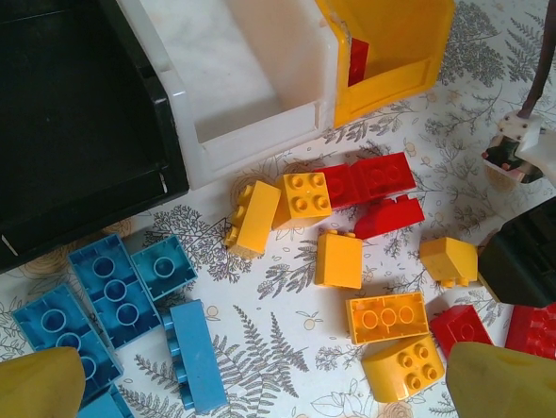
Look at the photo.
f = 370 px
Where does the orange-yellow bin at 396,57 sit relative to the end effector, in its frame, along all three axes, in inches? Right 4.8 inches, up 2.6 inches, forward 11.6 inches
